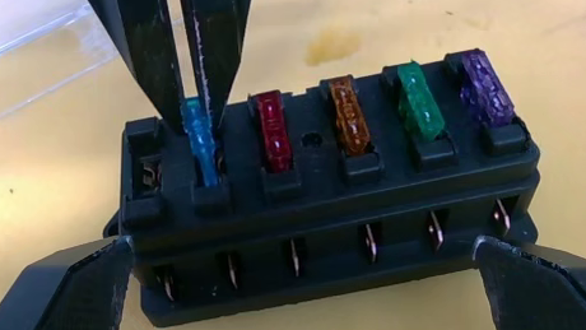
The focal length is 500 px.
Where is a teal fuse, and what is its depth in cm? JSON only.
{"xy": [418, 108], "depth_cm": 12.0}
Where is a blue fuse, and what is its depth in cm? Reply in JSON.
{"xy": [195, 117], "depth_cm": 11.6}
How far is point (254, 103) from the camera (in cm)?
12.7
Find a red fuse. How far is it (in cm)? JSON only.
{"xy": [269, 102], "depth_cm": 12.5}
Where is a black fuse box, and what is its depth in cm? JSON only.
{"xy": [334, 226], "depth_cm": 11.8}
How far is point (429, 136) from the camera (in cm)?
11.6
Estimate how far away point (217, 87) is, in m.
0.11
